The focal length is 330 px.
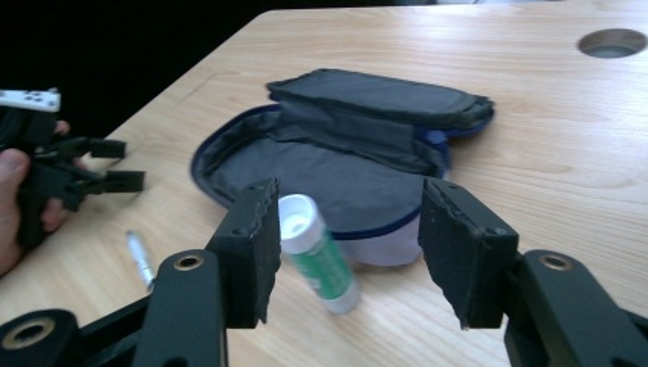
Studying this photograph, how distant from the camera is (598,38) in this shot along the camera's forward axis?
1.057ft

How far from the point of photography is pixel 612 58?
0.947 feet

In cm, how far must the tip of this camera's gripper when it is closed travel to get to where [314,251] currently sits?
5.6

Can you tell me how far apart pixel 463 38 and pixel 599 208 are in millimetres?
249

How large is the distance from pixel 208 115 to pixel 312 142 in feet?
0.644

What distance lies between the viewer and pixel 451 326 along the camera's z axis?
191 millimetres

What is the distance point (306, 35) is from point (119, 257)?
39.9 centimetres

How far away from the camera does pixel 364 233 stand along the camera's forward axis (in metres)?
0.199

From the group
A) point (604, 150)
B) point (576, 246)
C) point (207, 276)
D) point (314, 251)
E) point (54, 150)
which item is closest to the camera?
point (207, 276)

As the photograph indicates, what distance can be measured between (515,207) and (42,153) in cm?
43.2

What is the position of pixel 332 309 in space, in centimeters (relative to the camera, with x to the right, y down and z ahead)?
(0.6, 8.0, 21.0)

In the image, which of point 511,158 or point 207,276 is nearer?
point 207,276

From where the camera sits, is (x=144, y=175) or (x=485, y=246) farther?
(x=144, y=175)

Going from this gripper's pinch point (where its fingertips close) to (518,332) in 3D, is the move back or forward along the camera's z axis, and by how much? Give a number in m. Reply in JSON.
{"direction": "back", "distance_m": 0.046}

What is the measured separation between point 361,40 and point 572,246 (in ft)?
1.175

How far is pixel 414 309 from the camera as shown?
0.667 ft

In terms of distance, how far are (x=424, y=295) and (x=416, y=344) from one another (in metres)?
0.030

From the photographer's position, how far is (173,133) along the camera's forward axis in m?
0.446

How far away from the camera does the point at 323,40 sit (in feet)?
1.604

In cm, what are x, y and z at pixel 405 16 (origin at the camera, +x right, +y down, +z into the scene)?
(11.4, -23.2, 45.9)

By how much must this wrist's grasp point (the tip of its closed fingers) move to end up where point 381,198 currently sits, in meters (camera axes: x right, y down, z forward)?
(0.036, 0.005, 0.145)

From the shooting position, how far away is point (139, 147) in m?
0.450

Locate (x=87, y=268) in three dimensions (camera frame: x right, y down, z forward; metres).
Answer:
(-0.231, 0.084, 0.324)

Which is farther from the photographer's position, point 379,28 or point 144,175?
point 379,28

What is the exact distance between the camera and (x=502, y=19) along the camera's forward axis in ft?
1.255

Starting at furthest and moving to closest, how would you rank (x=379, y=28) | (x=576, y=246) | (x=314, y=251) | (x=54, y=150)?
(x=379, y=28), (x=54, y=150), (x=576, y=246), (x=314, y=251)

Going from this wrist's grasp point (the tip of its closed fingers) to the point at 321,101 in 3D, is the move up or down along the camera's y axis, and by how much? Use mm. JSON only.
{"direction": "up", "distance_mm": 80}
